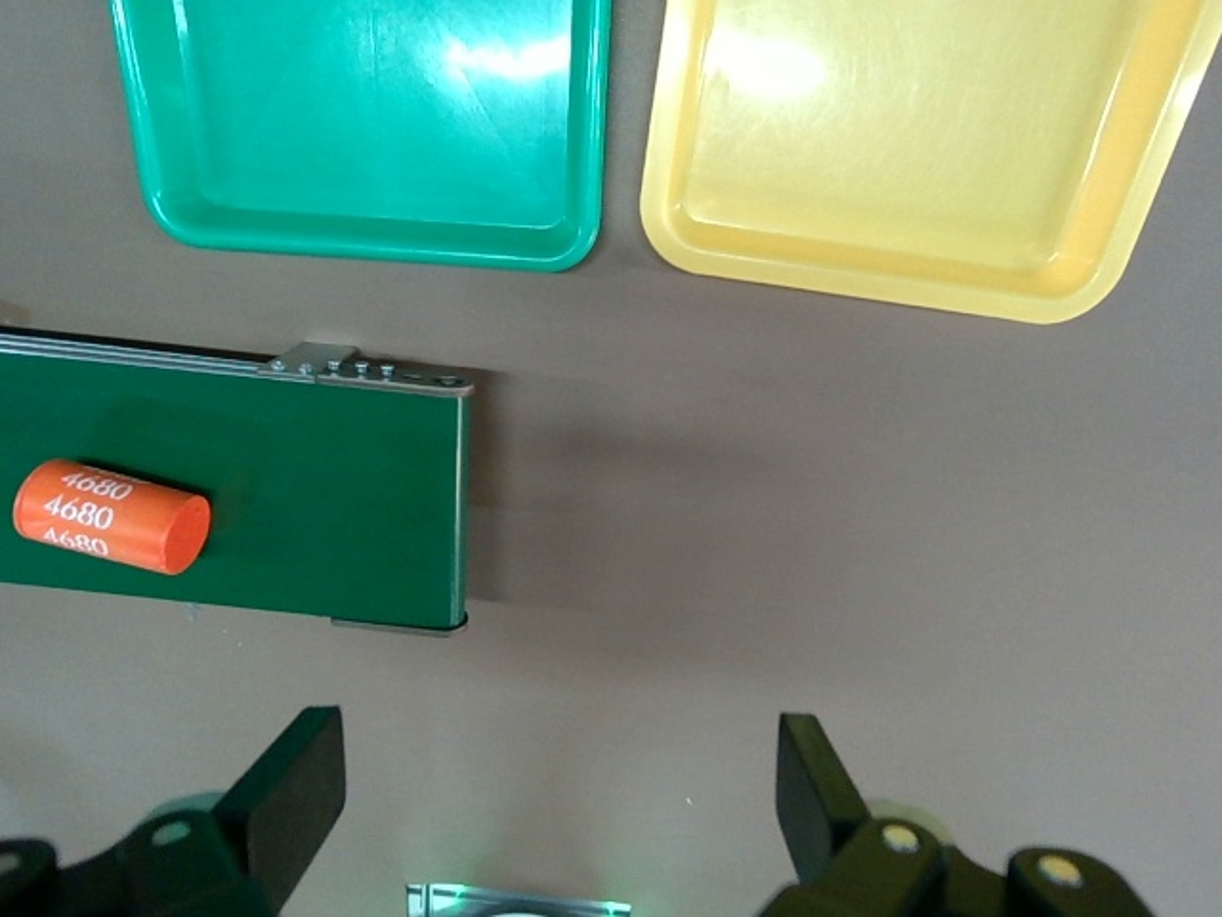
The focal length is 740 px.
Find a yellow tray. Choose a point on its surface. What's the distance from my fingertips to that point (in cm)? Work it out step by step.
Where the fingertips would meet: pixel (567, 730), depth ≈ 16.4 cm
Yellow tray: pixel (898, 155), depth ≈ 40.1 cm
Ahead = object depth - fingertip depth = 40.1 - 16.4 = 23.7 cm
Right of the fingertips ≈ 16.5 cm
Down from the fingertips ≈ -22.7 cm
Total distance = sqrt(ahead^2 + right^2 + down^2) = sqrt(23.7^2 + 16.5^2 + (-22.7)^2) = 36.7 cm
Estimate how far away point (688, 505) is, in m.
0.488
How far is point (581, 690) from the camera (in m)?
0.553
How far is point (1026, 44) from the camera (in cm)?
37.7
